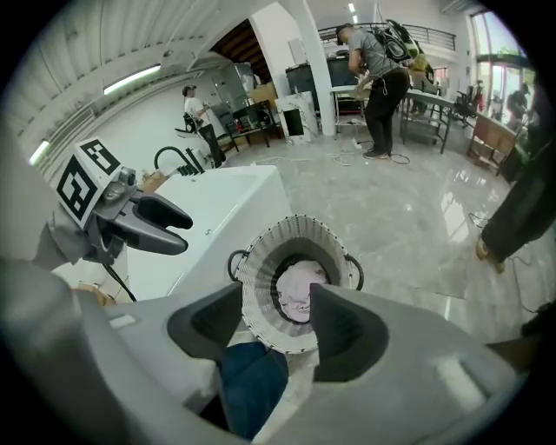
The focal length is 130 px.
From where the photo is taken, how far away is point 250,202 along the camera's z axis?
43.8cm

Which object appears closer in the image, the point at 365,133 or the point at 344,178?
the point at 344,178

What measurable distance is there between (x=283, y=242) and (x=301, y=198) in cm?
69.2

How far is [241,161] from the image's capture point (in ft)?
7.79

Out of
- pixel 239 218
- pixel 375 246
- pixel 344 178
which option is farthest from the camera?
pixel 344 178

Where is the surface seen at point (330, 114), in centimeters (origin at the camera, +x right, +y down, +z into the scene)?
(88.4, -170.8, 168.1)

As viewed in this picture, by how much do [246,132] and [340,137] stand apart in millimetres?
1895

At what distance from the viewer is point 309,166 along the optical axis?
1491 millimetres

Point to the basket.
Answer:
[261,288]

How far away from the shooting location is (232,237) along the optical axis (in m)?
0.41

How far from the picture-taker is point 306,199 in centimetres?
116.2

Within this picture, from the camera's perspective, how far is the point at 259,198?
0.47 metres

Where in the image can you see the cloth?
(295, 291)

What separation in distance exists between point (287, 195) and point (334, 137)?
1.52 meters

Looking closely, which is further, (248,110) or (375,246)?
(248,110)

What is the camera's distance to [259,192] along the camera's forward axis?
46.1cm

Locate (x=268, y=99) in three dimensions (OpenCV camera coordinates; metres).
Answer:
(-0.149, -2.360, 2.022)

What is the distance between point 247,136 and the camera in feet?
9.52

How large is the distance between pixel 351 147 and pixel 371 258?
5.133ft
